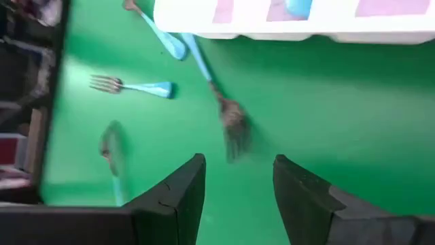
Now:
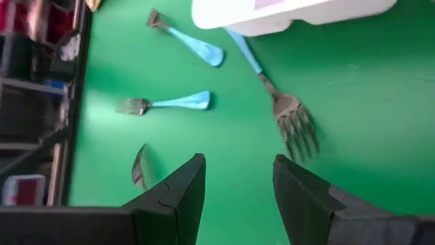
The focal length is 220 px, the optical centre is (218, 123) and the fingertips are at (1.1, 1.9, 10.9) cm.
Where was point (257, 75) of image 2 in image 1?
[208, 82]
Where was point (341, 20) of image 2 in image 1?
[275, 39]
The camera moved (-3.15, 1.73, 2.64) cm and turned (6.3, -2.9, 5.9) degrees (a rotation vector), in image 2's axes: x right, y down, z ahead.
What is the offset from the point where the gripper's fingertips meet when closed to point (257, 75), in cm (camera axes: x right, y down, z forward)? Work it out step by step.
Match in image 1: (208, 82)
Lens distortion: small
Corrected for the turn = (208, 82) rotated by (-6.3, 2.9, -5.9) degrees = (216, 107)
Shift in x = 216 - 257 = -41 px
Pixels from centre = 216 - 218 = -2 px
Depth = (focal length * move right - pixels from centre * move ahead) / shift = (220 * (-3.15) - (-2) * 2.64) / (-41) = (-693 - (-5.28)) / (-41) = -687.72 / (-41) = 16.8 cm
Right of the camera = (x - centre x) * depth / focal length = (257 - 218) * 16.8 / 220 = 3.0 cm
Down from the camera = (y - centre y) * depth / focal length = (75 - 123) * 16.8 / 220 = -3.7 cm
From the fingertips = (right, down, depth) - fingertips = (3.0, -3.7, 16.8) - (1.1, 1.9, 10.9) = (1.9, -5.6, 5.9) cm
Would closing now pinch that exact spot? no
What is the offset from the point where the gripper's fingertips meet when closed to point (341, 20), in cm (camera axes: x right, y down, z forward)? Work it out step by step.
Match in image 1: (275, 39)
Lens distortion: small
Corrected for the turn = (275, 39) rotated by (-6.3, 2.9, -5.9) degrees = (277, 59)
Shift in x = 277 - 341 = -64 px
Pixels from centre = 277 - 218 = 59 px
Depth = (focal length * move right - pixels from centre * move ahead) / shift = (220 * (-3.15) - 59 * 2.64) / (-64) = (-693 - 155.76) / (-64) = -848.76 / (-64) = 13.3 cm
Right of the camera = (x - centre x) * depth / focal length = (341 - 218) * 13.3 / 220 = 7.4 cm
Down from the camera = (y - centre y) * depth / focal length = (20 - 123) * 13.3 / 220 = -6.2 cm
From the fingertips = (right, down, depth) - fingertips = (7.4, -6.2, 13.3) - (1.1, 1.9, 10.9) = (6.3, -8.1, 2.4) cm
Would closing now pinch that exact spot? no
